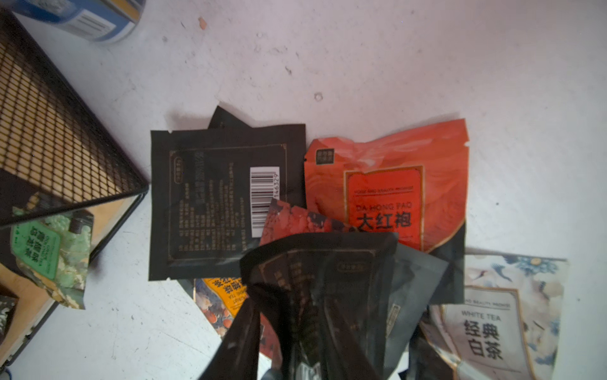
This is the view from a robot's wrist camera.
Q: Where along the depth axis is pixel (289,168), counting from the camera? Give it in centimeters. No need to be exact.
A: 12 centimeters
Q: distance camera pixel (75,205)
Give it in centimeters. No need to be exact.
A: 11 centimeters
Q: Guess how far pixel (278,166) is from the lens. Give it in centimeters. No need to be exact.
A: 12 centimeters
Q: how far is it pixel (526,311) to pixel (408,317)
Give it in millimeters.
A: 68 millimeters
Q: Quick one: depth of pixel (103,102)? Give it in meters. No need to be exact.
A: 0.14 meters
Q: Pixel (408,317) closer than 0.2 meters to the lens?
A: yes
